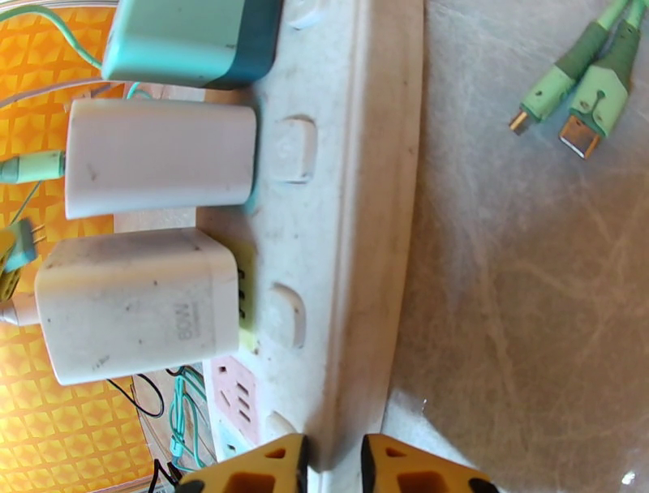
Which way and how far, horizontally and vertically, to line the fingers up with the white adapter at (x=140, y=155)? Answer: Correction is 4.6 cm to the left and 7.7 cm up.
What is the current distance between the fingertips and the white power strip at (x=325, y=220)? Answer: 6.1 cm in a straight line.
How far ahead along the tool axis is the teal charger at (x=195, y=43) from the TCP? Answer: 2.0 cm more.
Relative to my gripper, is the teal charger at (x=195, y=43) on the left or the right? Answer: I'm going with left.
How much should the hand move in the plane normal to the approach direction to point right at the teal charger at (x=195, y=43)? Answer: In the gripper's own frame, pointing the fingers straight at the teal charger at (x=195, y=43) calls for a shift of 3.5 cm to the left and 10.3 cm up.
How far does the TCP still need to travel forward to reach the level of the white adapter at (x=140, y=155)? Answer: 1.0 cm in the pointing direction.
